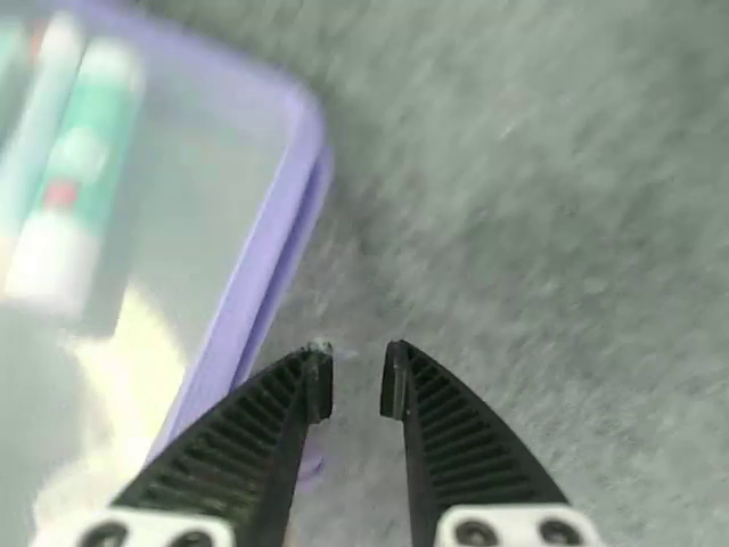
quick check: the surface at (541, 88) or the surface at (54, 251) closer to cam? Out of the surface at (541, 88) and the surface at (54, 251), closest to the camera is the surface at (54, 251).
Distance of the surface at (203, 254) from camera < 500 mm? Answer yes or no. Yes
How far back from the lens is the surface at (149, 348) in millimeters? Relative to the camera, the surface at (149, 348) sits at a depth of 217 mm.
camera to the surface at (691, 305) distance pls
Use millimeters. From where the picture was taken, the surface at (691, 305) is about 230 mm away.
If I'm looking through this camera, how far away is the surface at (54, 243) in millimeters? The range from the camera to the surface at (54, 243) is 151 mm.
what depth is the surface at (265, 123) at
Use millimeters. The surface at (265, 123) is at a depth of 196 mm.
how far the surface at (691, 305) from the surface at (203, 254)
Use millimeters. The straight-line distance between the surface at (691, 305) and the surface at (203, 254) is 213 mm.
